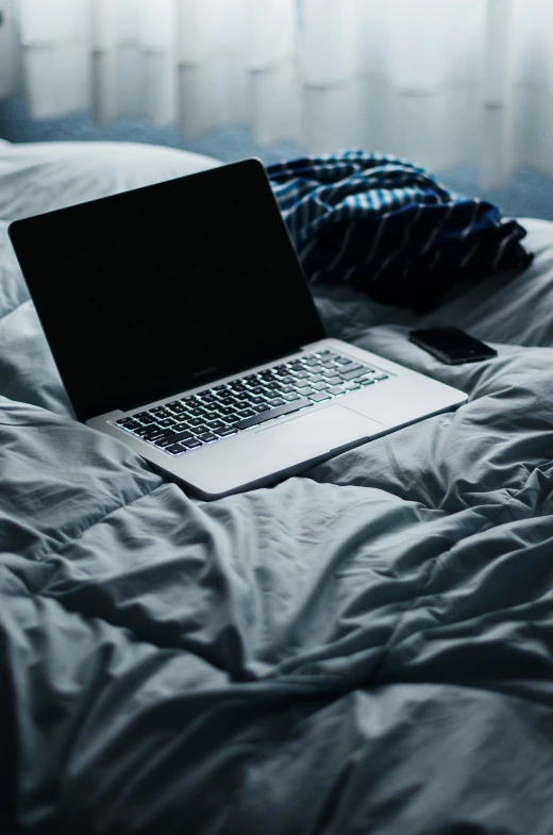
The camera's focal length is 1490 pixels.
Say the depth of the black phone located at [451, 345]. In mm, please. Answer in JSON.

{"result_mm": 1518}

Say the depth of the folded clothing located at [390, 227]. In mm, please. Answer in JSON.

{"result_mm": 1636}

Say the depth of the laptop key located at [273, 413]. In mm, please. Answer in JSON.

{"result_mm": 1405}

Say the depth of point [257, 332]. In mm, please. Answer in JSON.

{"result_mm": 1523}

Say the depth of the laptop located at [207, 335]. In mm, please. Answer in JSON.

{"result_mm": 1493}

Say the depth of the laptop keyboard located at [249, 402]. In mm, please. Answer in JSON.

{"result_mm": 1431}

